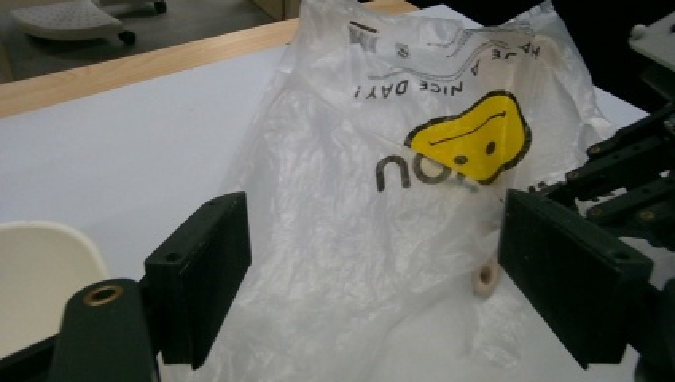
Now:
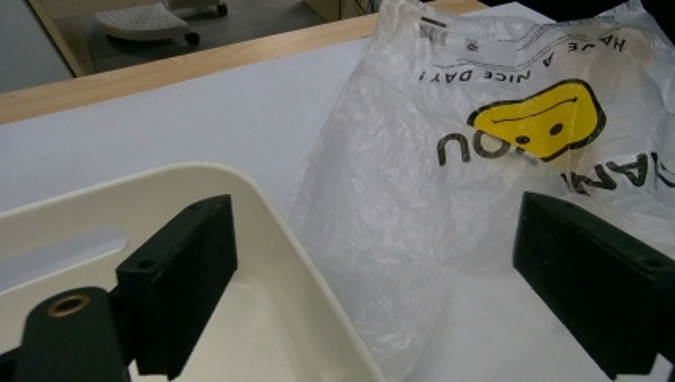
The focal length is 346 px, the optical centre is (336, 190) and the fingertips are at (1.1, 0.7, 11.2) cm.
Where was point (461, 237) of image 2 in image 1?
[400, 274]
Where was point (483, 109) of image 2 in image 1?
[420, 128]
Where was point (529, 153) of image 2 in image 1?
[469, 179]
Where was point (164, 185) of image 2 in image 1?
out of view
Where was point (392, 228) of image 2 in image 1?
[325, 266]
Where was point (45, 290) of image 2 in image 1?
out of view
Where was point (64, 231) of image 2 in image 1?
out of view
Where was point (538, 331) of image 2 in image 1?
[471, 371]
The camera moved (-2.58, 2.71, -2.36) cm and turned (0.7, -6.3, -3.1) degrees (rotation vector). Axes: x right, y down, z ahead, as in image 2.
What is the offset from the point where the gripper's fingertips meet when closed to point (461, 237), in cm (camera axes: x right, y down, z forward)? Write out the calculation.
In image 1: (400, 274)
Lens distortion: small
With the camera's turn undone = (400, 274) rotated by (-0.7, 6.3, 3.1) degrees = (436, 285)
Shift in y = 285 - 237 = 48 px
Pixels from centre = 285 - 190 = 95 px
Depth = (focal length × move down - pixels from centre × move ahead) / shift = (346 × 2.71 - 95 × (-2.36)) / 48 = (937.66 - (-224.2)) / 48 = 1161.86 / 48 = 24.2 cm
Right of the camera = (x - centre x) × depth / focal length = (461 - 336) × 24.2 / 346 = 8.7 cm
Down from the camera = (y - centre y) × depth / focal length = (237 - 190) × 24.2 / 346 = 3.3 cm
From the fingertips = (right, down, depth) - fingertips = (8.7, 3.3, 24.2) - (1.1, 0.7, 11.2) = (7.6, 2.6, 13.0) cm
Would the fingertips close on that exact spot? no
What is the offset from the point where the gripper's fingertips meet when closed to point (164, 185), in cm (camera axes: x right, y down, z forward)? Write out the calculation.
In image 1: out of view, so can't triangulate
Depth by eye ≈ 16.2 cm
Right of the camera = (x - centre x) × depth / focal length = (164 - 336) × 16.2 / 346 = -8.1 cm
Down from the camera = (y - centre y) × depth / focal length = (185 - 190) × 16.2 / 346 = -0.2 cm
From the fingertips = (right, down, depth) - fingertips = (-8.1, -0.2, 16.2) - (1.1, 0.7, 11.2) = (-9.2, -0.9, 5.0) cm
Would the fingertips close on that exact spot? no
